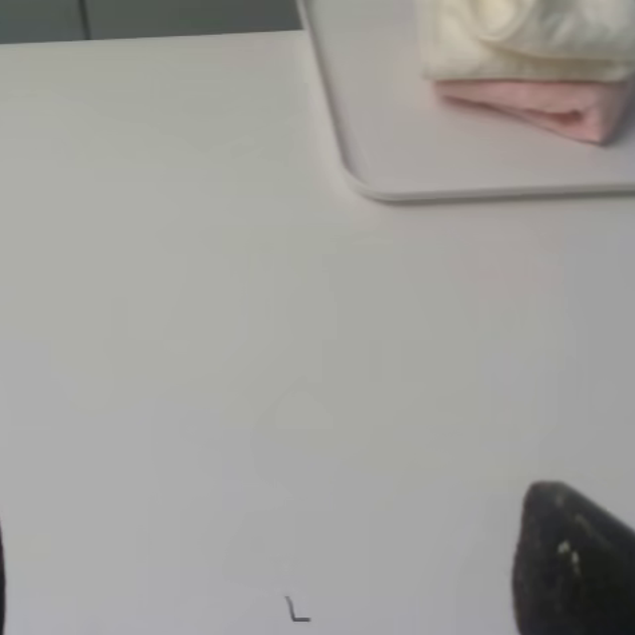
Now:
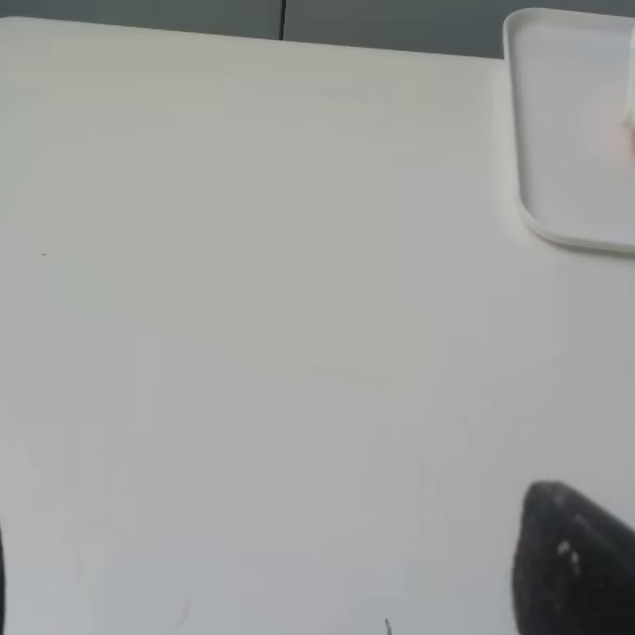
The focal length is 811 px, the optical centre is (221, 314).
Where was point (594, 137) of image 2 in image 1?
[400, 92]
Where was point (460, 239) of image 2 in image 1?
[295, 213]
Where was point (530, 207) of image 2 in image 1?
[354, 171]
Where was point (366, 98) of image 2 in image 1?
[181, 88]
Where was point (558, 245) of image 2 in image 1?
[385, 202]
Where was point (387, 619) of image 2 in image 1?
[286, 596]
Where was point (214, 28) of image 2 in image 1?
[17, 40]
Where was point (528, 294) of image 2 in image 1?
[366, 254]
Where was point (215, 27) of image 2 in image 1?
[18, 38]
